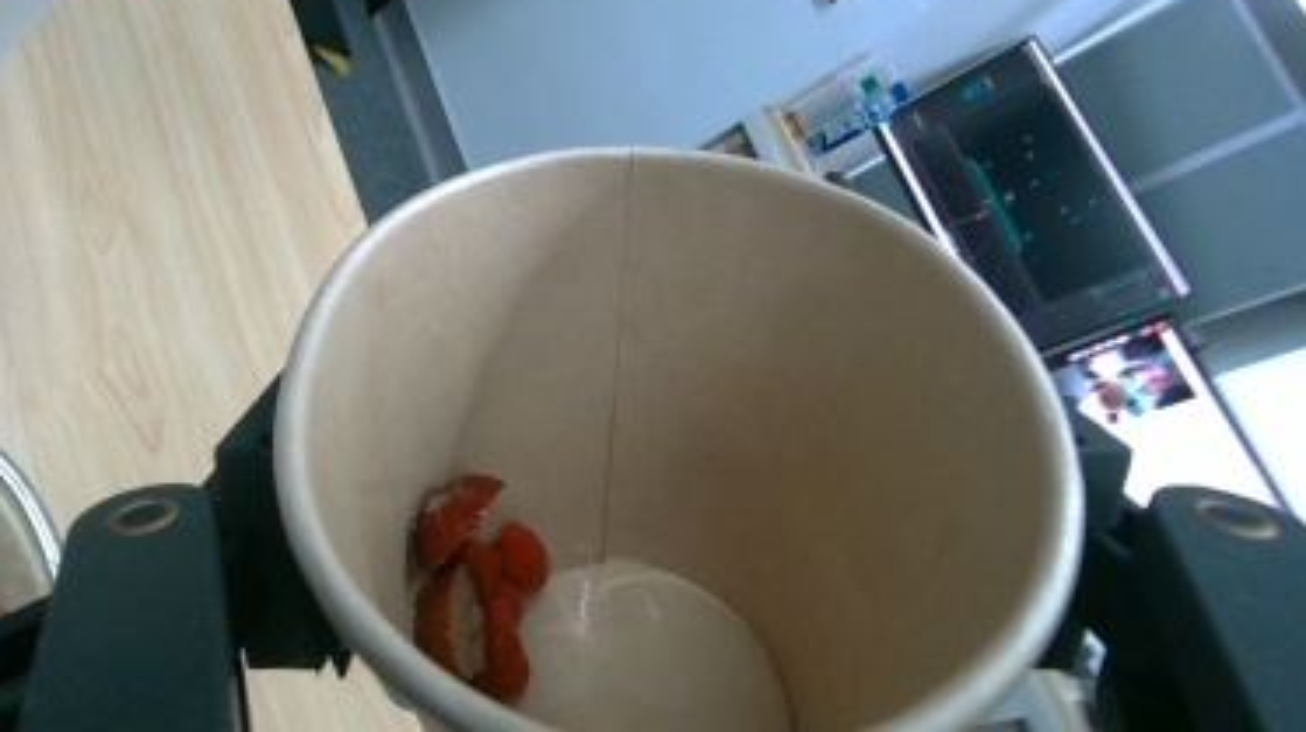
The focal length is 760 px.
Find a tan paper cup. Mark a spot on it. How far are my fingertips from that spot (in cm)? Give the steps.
Where the fingertips would meet: pixel (628, 356), depth ≈ 11.2 cm
Tan paper cup: pixel (656, 334), depth ≈ 11.8 cm
Ahead = object depth − fingertip depth = 11.8 − 11.2 = 0.6 cm
Right of the fingertips ≈ 0.5 cm
Down from the fingertips ≈ -0.3 cm
Total distance = √(ahead² + right² + down²) = √(0.6² + 0.5² + (-0.3)²) = 0.8 cm
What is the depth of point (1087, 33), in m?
1.668
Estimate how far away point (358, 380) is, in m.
0.083
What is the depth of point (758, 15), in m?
1.392
